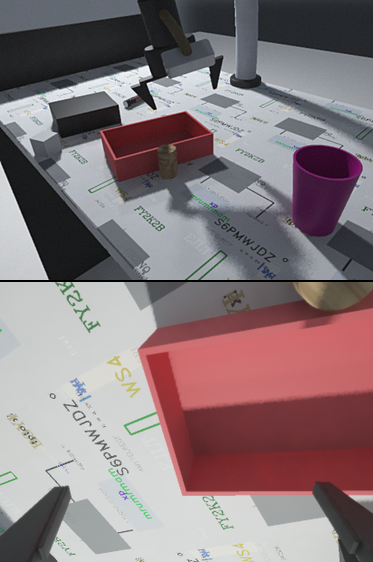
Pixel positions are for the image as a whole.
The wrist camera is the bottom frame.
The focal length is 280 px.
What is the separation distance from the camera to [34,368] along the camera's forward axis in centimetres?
22.2

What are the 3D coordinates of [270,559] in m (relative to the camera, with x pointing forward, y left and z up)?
(0.306, -0.087, -0.142)

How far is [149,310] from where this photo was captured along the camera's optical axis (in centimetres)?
18.0

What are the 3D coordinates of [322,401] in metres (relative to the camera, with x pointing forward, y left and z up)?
(0.193, -0.092, 0.015)

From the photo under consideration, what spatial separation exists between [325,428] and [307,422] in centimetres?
1.3

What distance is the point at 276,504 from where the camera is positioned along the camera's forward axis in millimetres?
259

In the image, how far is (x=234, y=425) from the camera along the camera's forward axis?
216 mm

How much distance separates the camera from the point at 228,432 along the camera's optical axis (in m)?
0.22

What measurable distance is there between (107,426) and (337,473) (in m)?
0.18

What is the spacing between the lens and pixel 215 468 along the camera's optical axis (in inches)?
8.72

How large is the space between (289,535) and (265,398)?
15.3cm

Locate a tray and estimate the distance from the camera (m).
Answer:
[316, 395], 0.192 m

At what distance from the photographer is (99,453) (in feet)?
0.87

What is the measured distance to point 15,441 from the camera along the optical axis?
0.28 m
